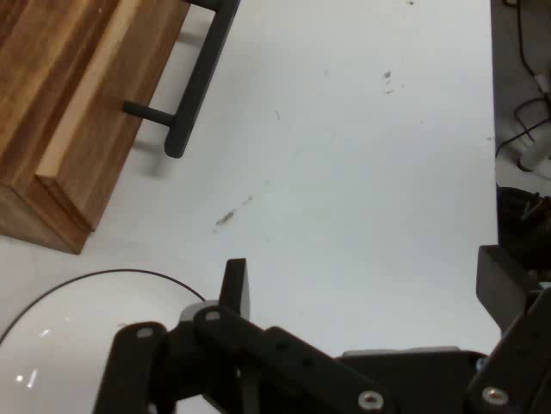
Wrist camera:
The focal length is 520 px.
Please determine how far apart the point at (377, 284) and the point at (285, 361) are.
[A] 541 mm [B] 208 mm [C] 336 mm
C
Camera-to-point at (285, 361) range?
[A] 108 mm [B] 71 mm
A
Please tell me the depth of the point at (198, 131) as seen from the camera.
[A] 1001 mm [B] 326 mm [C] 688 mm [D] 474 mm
D
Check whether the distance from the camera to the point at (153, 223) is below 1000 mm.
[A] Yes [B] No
A
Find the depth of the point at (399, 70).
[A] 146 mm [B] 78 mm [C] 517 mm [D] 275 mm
C
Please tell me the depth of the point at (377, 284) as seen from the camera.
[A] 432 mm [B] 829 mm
A
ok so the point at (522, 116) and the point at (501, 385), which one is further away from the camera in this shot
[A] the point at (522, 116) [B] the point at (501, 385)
A
